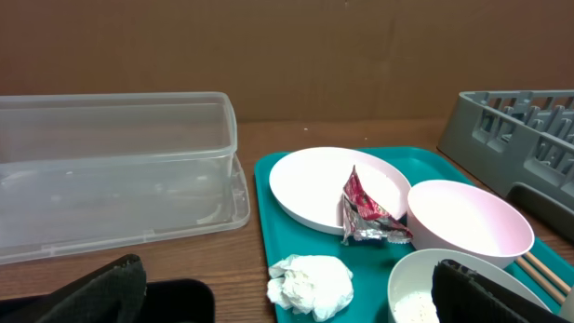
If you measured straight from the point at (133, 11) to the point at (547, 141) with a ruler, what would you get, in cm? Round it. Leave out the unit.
63
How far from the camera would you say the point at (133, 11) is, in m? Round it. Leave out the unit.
0.49
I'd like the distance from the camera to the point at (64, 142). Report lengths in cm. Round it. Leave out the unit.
42
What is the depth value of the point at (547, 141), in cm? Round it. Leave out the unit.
37
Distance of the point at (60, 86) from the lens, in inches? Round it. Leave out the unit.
21
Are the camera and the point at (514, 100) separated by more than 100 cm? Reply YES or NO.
NO.
